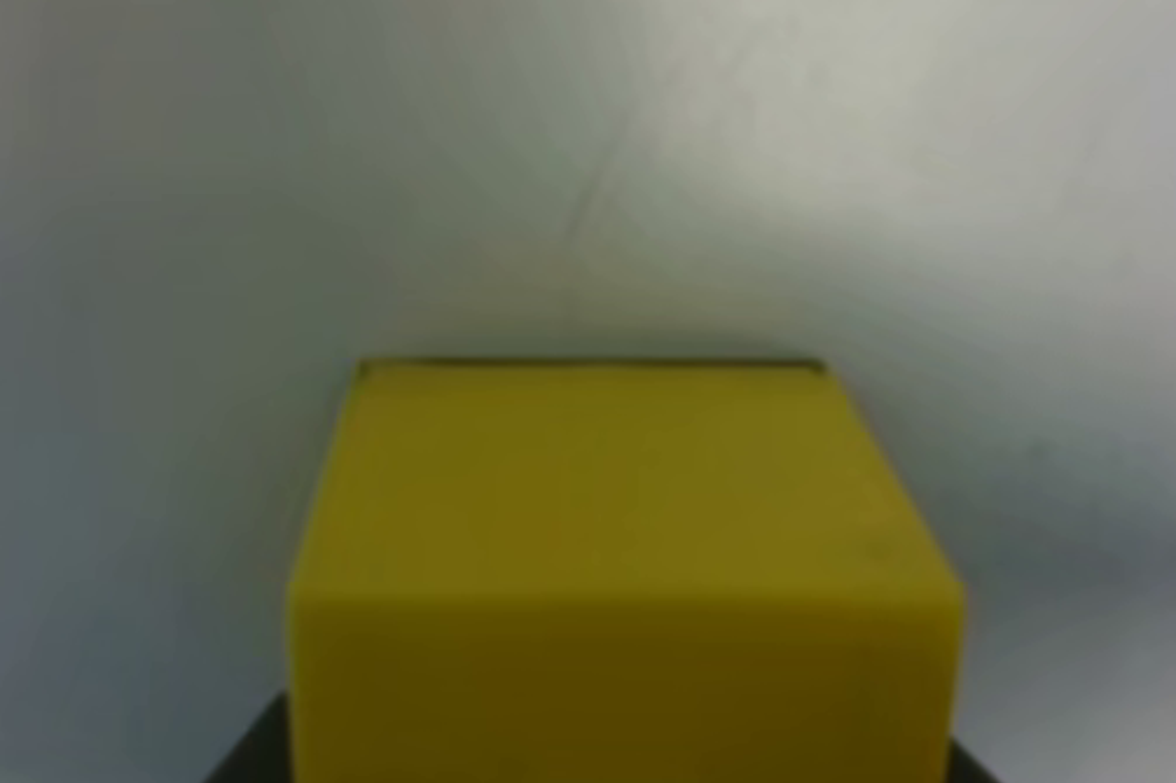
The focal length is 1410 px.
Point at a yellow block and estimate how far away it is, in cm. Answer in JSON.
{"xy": [627, 615], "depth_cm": 8.5}
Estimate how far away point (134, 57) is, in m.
0.109
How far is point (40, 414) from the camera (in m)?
0.120
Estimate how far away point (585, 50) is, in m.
0.110
